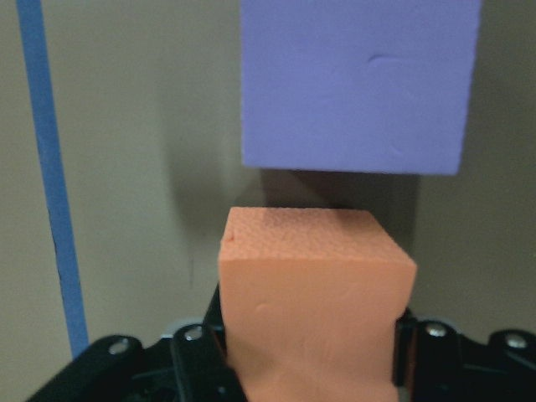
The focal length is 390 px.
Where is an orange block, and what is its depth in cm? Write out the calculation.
Position in the image: (316, 280)
Edge pixels: (221, 304), (406, 304)
Apparent size = 406 − 221 = 185 px
Real size ≈ 5.4 cm
Distance = focal length × real size ÷ apparent size = 390 × 5.4 ÷ 185 = 11.4 cm
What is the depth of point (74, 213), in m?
0.18
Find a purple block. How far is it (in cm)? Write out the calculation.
Position in the image: (356, 85)
Edge pixels: (242, 87), (469, 87)
Apparent size = 469 − 242 = 227 px
Real size ≈ 6.1 cm
Distance = focal length × real size ÷ apparent size = 390 × 6.1 ÷ 227 = 10.5 cm
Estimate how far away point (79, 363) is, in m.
0.10
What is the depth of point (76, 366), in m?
0.09
